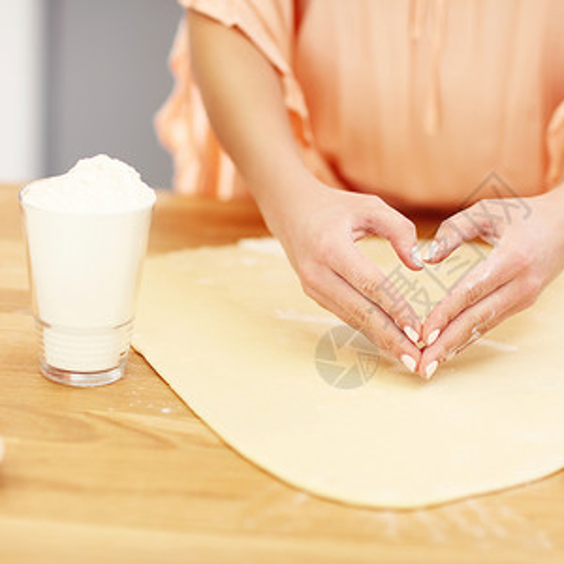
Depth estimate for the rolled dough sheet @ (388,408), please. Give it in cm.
101.6 cm.
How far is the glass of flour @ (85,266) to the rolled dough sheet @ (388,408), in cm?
21.4 cm.
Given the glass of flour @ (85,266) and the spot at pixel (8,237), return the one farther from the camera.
The spot at pixel (8,237).
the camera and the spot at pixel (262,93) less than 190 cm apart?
Yes.
